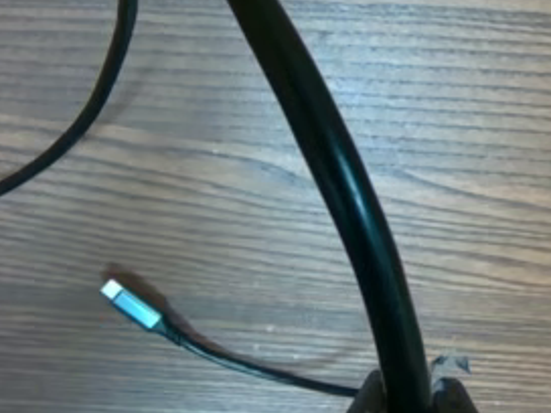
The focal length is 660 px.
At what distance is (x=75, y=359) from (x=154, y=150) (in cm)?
9.9

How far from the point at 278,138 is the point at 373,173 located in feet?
0.161

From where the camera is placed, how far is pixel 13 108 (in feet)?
1.018

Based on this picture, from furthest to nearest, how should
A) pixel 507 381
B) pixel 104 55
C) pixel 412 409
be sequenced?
1. pixel 507 381
2. pixel 104 55
3. pixel 412 409

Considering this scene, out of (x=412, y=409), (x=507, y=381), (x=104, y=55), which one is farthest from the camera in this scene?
(x=507, y=381)

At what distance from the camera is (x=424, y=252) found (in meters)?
0.329

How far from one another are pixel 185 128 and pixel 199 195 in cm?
3.1

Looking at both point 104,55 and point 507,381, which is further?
point 507,381

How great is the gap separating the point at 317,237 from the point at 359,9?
0.113 metres

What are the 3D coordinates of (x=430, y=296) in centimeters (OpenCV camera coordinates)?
(7.9, 4.6, 33.1)

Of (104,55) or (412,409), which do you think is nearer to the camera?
(412,409)

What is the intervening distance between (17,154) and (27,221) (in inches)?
1.15

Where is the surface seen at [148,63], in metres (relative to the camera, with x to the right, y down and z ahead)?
(-0.055, -0.064, 0.312)

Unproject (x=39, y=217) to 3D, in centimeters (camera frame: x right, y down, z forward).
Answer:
(-9.9, 0.4, 31.5)

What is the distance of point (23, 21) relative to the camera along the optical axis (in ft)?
1.007

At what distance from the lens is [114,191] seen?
1.038 feet

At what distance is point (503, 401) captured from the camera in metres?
0.340

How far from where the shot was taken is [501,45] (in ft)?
1.054

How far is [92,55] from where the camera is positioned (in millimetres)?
310

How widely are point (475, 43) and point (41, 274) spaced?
0.229 metres

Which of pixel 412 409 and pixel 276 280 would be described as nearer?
pixel 412 409

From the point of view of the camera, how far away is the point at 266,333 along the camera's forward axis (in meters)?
0.327

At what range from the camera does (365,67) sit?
12.52 inches
